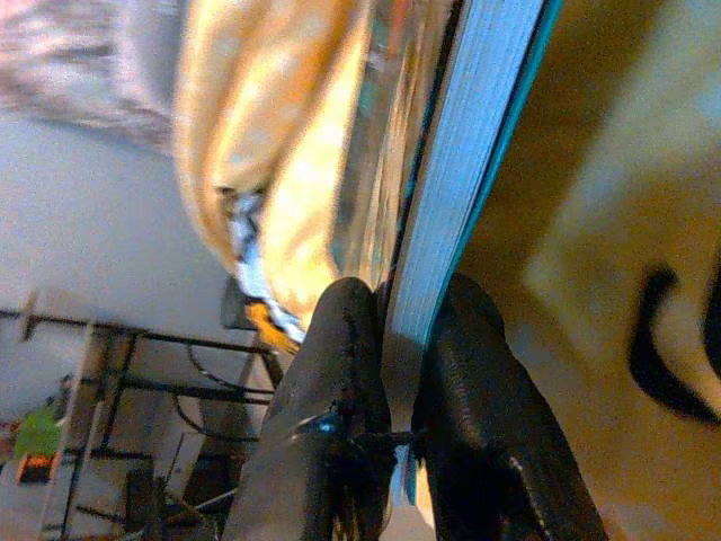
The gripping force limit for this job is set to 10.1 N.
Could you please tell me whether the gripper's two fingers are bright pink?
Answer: No, they are black.
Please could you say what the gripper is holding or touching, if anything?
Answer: The gripper has a book-like item with pale blue page edges and a teal cover between its fingers.
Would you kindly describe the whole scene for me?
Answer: The view is tilted and rather blurry, with two dark gripper fingers reaching up from the bottom around a book-like item with pale blue edges. Yellow-orange fabric is bunched up to the left, and a blurred surface with a bold black marking is on the right. A pale wall and a dark frame with assorted items show in the background at the left.
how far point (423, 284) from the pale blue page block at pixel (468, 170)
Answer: approx 0.7 inches
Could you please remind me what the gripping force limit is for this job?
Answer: The gripping force limit is 10.1 N.
